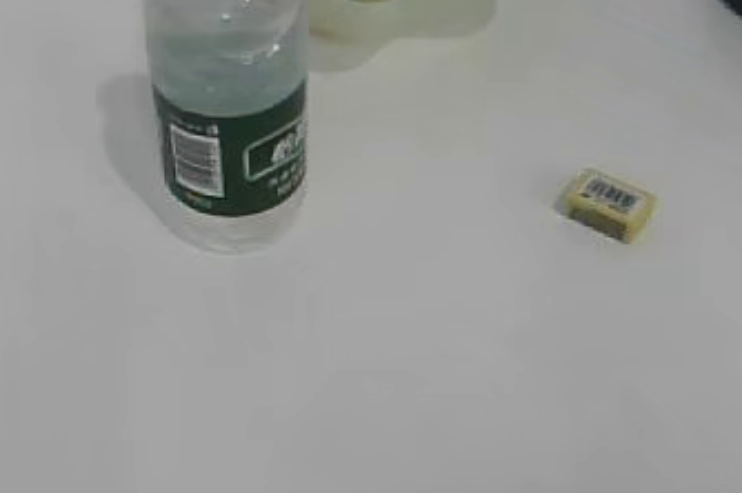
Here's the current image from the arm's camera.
the small yellow eraser @ (600, 203) real width = 2.4 cm
max dimension of the small yellow eraser @ (600, 203) = 3.4 cm
depth to the small yellow eraser @ (600, 203) = 45.5 cm
